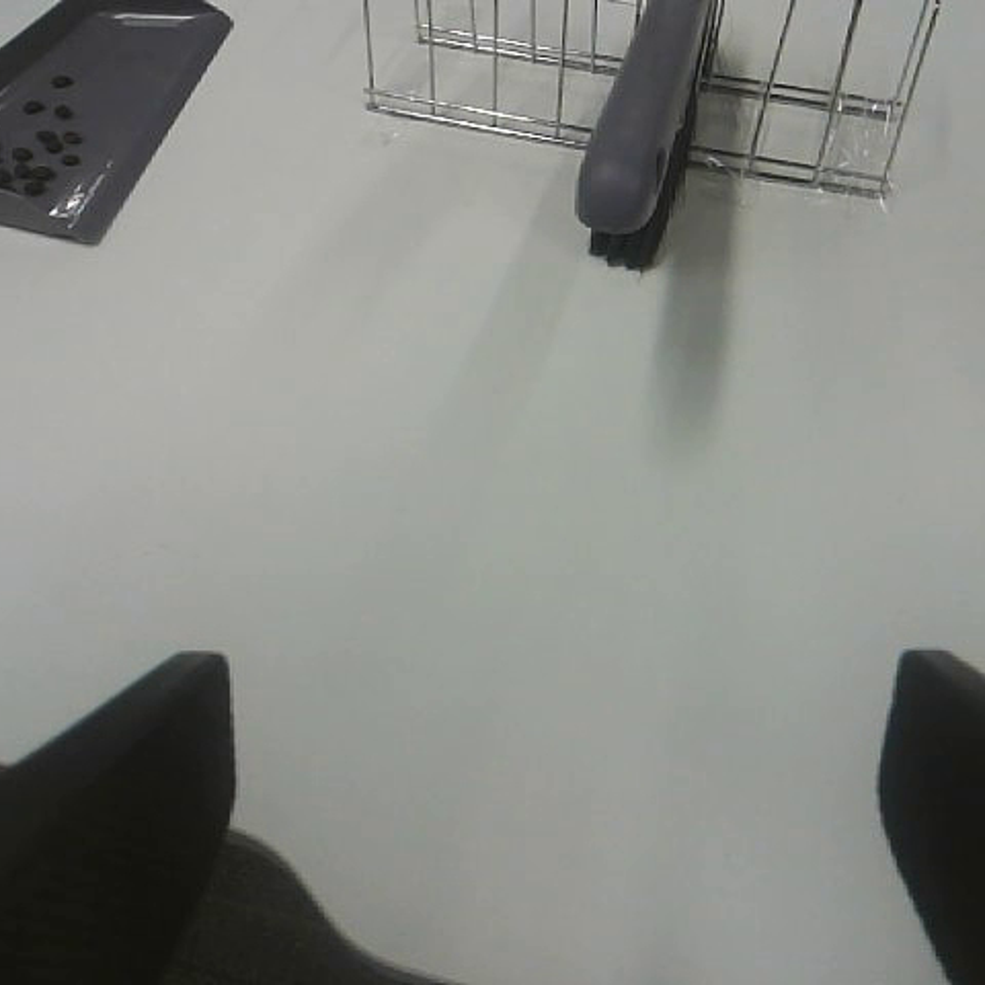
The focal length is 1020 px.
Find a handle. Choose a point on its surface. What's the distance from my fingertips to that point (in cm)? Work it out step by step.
Where the fingertips would meet: at (560, 724), depth ≈ 12.0 cm
Handle: at (624, 165), depth ≈ 34.9 cm
Forward = object depth − fingertip depth = 34.9 − 12.0 = 22.9 cm
Right of the fingertips ≈ 2.2 cm
Down from the fingertips ≈ -13.1 cm
Total distance = √(forward² + right² + down²) = √(22.9² + 2.2² + (-13.1)²) = 26.5 cm
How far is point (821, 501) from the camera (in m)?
0.43
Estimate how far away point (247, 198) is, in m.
0.53
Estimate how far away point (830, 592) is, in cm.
40.1
